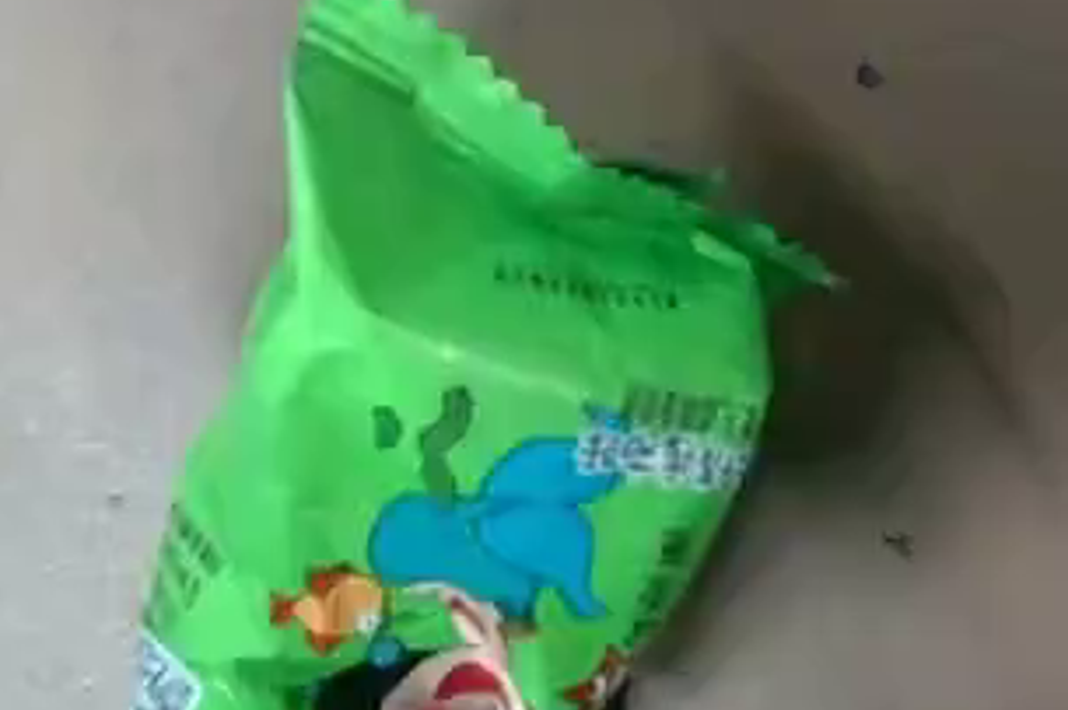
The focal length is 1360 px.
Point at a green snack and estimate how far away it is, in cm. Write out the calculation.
Pixel: (470, 459)
Endpoints: (222, 406), (670, 614)
Size in pixels = √((670 - 222)² + (614 - 406)²) = 494 px
Physical size ≈ 4.7 cm
Depth = focal length × physical size / size in pixels = 1360 × 4.7 / 494 = 12.9 cm
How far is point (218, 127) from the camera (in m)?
0.15
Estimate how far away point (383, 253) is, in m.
0.12
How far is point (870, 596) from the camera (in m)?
0.17
